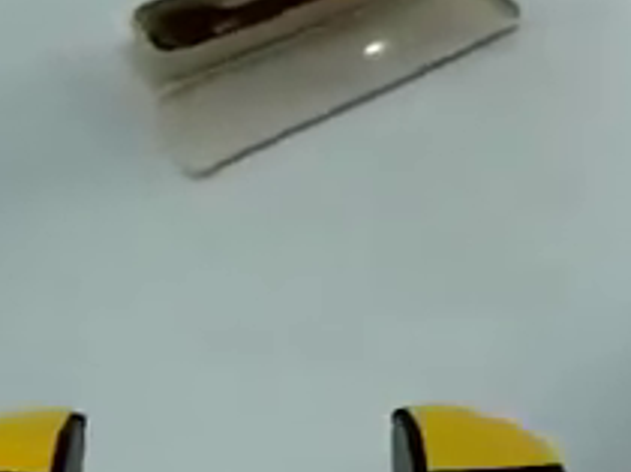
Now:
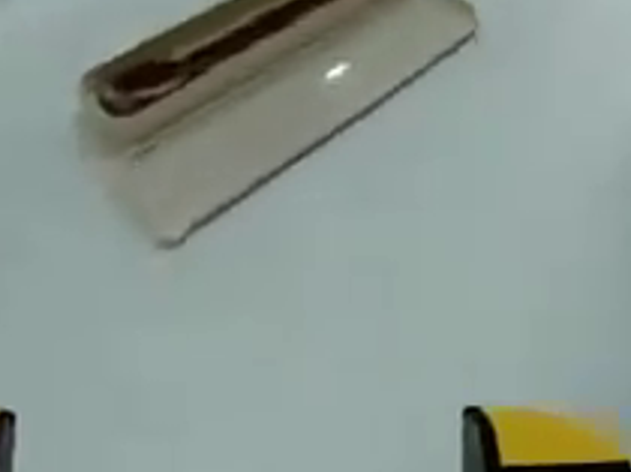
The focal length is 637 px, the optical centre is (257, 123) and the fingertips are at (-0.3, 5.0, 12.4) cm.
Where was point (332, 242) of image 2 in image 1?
[349, 199]
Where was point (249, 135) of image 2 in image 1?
[286, 87]
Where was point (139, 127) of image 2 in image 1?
[181, 65]
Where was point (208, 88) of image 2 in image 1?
[253, 38]
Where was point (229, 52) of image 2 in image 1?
[277, 8]
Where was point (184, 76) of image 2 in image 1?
[232, 24]
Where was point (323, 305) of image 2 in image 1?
[331, 258]
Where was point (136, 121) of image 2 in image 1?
[179, 59]
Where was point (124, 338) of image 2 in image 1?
[139, 260]
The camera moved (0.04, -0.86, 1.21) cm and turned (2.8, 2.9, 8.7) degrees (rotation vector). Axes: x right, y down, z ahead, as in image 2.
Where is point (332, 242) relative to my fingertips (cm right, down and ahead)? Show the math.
In image 1: (349, 199)
Lens distortion: small
With the camera's turn undone = (349, 199) rotated by (-2.8, -2.9, -8.7) degrees = (330, 218)
Parallax in y = 218 - 242 = -24 px
Pixels from centre = 218 - 123 = 95 px
Depth = (focal length * move down - pixels from centre * move ahead) / parallax = (637 * (-0.86) - 95 * 1.21) / (-24) = (-547.82 - 114.95) / (-24) = -662.77 / (-24) = 27.6 cm
Right of the camera = (x - centre x) * depth / focal length = (332 - 257) * 27.6 / 637 = 3.2 cm
Down from the camera = (y - centre y) * depth / focal length = (242 - 123) * 27.6 / 637 = 5.2 cm
From the fingertips = (right, down, depth) - fingertips = (3.2, 5.2, 27.6) - (-0.3, 5.0, 12.4) = (3.5, 0.2, 15.2) cm
Between the fingers? no
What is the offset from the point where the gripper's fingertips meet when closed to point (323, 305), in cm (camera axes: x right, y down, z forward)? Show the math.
In image 1: (331, 258)
Lens distortion: too large to triangulate
Depth by eye: about 25.8 cm
Right of the camera: about 2.7 cm
Down from the camera: about 7.6 cm
From the fingertips = (right, down, depth) - fingertips = (2.7, 7.6, 25.8) - (-0.3, 5.0, 12.4) = (3.0, 2.6, 13.4) cm
Between the fingers? no
